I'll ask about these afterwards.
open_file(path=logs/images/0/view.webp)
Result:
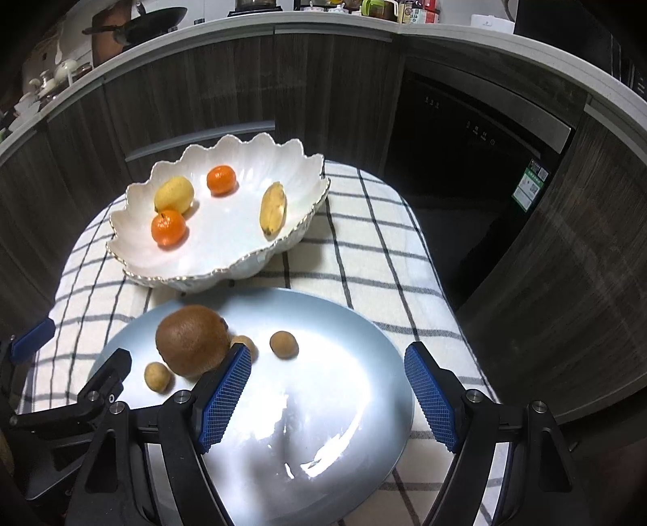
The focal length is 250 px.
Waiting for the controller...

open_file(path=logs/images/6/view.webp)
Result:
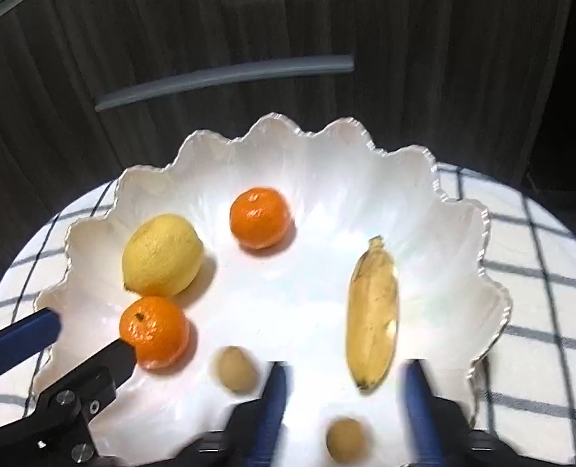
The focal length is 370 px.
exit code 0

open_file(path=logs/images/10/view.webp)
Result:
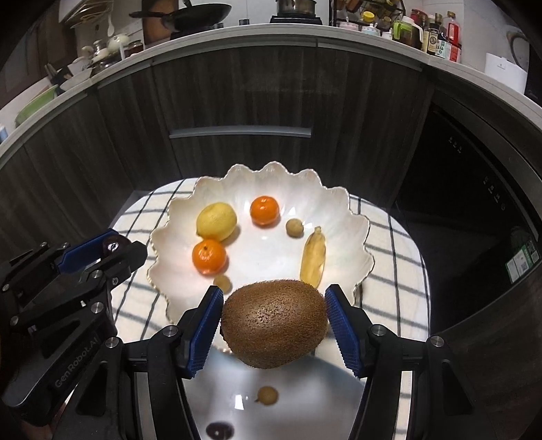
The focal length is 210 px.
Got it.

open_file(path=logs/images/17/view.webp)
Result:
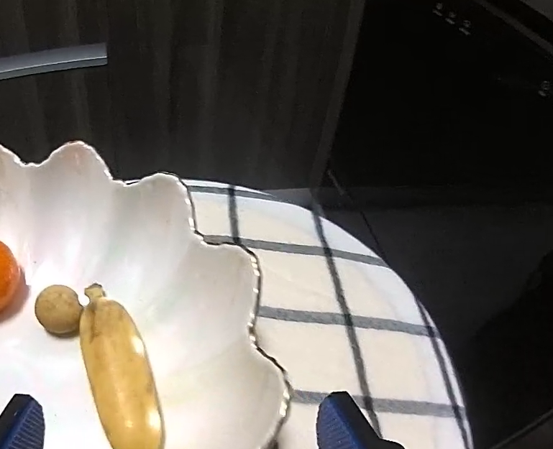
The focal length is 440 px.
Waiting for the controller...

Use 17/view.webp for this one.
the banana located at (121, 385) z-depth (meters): 0.18
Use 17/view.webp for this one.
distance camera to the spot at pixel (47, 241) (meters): 0.24
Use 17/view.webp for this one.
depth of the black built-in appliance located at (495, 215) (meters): 0.47
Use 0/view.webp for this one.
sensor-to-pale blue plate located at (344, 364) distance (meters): 0.21
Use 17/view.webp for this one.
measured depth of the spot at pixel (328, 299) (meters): 0.28
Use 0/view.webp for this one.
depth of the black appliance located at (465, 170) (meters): 0.45
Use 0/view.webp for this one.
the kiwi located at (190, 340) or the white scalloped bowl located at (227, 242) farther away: white scalloped bowl
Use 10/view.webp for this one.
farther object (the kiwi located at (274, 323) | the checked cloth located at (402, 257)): checked cloth
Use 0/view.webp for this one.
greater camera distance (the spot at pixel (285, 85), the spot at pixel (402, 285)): spot at pixel (285, 85)
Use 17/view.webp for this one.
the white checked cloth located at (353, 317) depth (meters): 0.27
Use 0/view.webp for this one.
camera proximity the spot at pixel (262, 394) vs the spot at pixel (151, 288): spot at pixel (262, 394)
